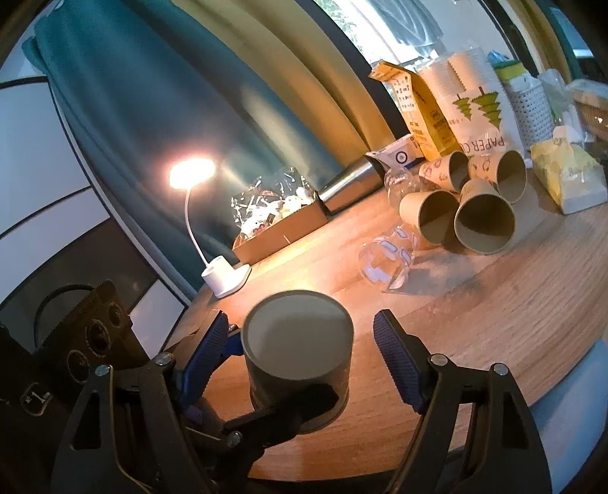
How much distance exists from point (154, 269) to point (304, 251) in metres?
0.48

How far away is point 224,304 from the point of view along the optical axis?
53.7cm

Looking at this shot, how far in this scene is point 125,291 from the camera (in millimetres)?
502

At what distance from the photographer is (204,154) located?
0.58 m

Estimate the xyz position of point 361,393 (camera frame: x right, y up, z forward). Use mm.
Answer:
(56, -133, 184)

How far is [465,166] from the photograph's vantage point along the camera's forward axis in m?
0.30

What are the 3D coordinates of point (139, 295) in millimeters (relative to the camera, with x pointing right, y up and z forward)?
(-456, -128, 541)

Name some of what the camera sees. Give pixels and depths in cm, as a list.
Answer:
- desk lamp (224,277): 57.8 cm
- wooden bench (474,304): 17.8 cm

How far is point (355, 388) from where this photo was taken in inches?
7.55

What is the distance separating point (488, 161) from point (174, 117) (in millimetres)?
725

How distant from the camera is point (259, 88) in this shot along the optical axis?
44.5 centimetres

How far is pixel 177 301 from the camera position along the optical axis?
66.3 cm

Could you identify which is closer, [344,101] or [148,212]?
[344,101]

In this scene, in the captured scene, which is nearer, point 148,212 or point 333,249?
point 333,249

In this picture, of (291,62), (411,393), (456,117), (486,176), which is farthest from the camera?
(291,62)

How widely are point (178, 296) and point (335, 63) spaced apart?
0.81 meters

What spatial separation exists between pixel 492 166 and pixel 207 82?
68.6 cm

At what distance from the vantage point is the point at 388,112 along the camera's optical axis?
1.793 ft
